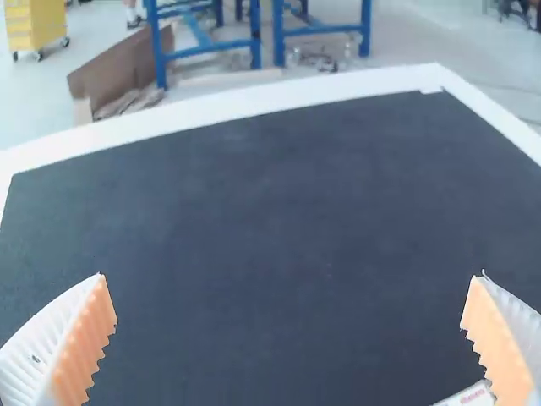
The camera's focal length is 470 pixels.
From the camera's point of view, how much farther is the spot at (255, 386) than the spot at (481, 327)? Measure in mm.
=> 337
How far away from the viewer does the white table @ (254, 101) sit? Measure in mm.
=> 971
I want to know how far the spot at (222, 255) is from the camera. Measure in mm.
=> 610
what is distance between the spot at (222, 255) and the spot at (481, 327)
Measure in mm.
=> 515
